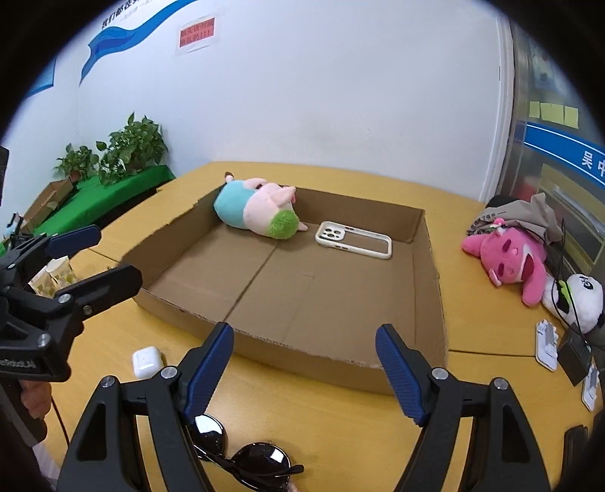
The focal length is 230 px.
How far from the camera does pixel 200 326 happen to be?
224 mm

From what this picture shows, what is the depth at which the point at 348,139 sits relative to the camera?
0.83m

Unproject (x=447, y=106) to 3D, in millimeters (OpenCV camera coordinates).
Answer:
(549, -593, 619)

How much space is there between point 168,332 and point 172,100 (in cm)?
121.2

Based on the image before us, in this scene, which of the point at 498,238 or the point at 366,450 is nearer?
the point at 366,450

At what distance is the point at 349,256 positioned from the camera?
0.42 metres

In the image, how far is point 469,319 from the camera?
30.2 cm

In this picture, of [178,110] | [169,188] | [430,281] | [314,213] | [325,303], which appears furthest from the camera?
[178,110]

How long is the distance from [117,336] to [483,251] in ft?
2.29

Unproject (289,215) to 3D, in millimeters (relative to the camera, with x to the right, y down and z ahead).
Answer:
(-29, -78, 398)

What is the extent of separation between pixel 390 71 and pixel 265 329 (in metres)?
0.93

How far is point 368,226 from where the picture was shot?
46.7 centimetres

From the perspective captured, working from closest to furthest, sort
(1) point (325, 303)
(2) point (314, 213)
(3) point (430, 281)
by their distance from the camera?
(3) point (430, 281) → (1) point (325, 303) → (2) point (314, 213)

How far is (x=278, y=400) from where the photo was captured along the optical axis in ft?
0.71

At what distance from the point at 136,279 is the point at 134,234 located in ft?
1.68

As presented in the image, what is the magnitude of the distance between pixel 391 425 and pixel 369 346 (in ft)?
0.35

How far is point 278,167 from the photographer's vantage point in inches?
35.72

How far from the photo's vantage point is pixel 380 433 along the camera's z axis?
0.18m

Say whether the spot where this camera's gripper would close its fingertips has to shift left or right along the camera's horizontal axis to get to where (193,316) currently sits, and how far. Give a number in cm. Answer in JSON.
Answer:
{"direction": "left", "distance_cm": 11.5}

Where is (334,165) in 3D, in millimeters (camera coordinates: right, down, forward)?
(121, -397, 913)

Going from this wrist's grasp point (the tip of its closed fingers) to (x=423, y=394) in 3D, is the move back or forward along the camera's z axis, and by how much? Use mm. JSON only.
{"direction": "back", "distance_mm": 66}

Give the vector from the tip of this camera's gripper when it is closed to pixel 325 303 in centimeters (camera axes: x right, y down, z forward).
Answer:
(2.7, 2.5, 19.6)

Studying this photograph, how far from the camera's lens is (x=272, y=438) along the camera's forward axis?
18.0cm

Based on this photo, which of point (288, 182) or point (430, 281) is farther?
point (288, 182)

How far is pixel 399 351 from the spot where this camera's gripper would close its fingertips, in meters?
0.06

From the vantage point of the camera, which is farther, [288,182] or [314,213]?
[288,182]

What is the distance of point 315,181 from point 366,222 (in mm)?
370
